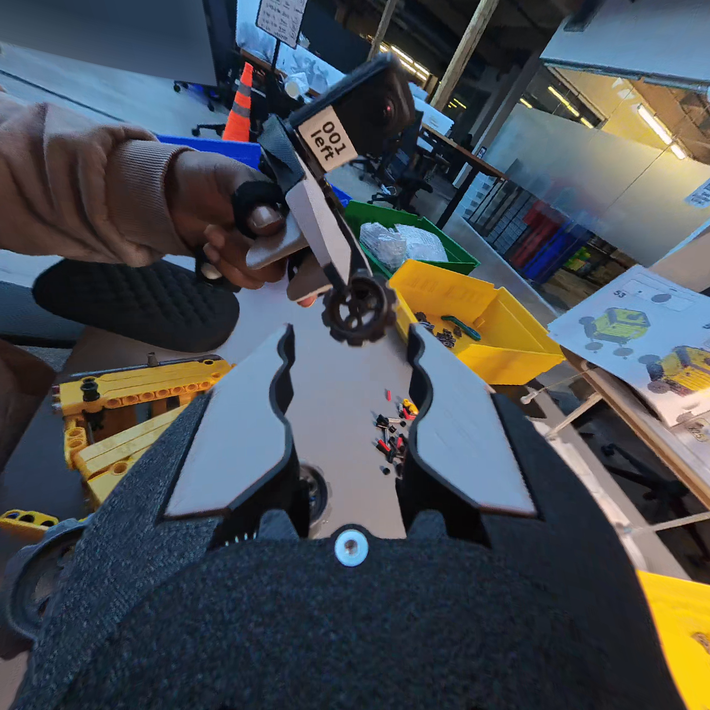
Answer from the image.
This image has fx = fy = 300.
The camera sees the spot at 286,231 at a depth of 16.9 cm.
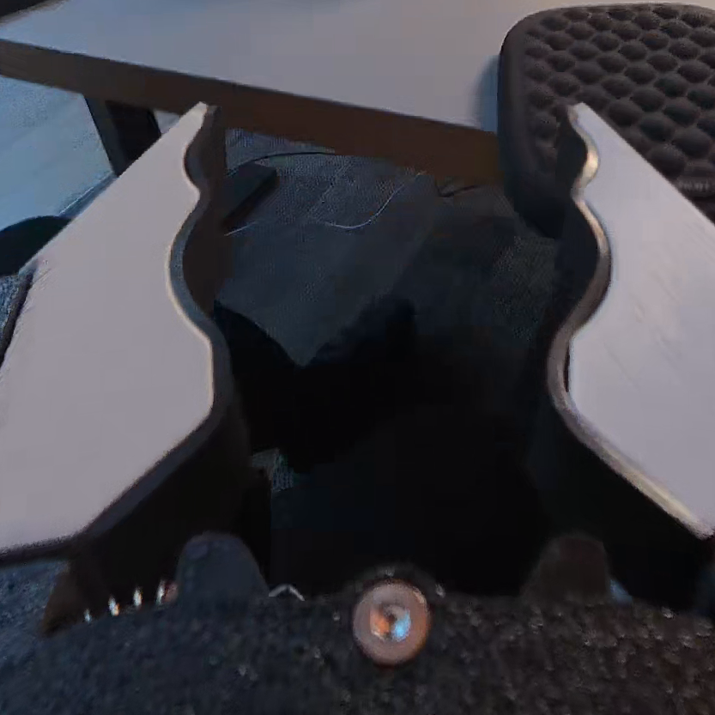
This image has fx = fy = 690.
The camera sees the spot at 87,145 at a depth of 158.9 cm.
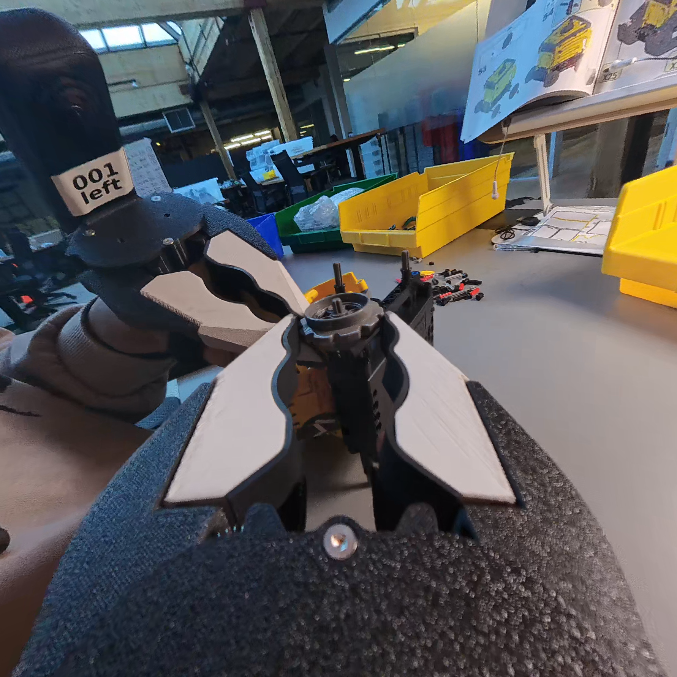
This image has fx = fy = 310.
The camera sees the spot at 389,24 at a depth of 445.4 cm.
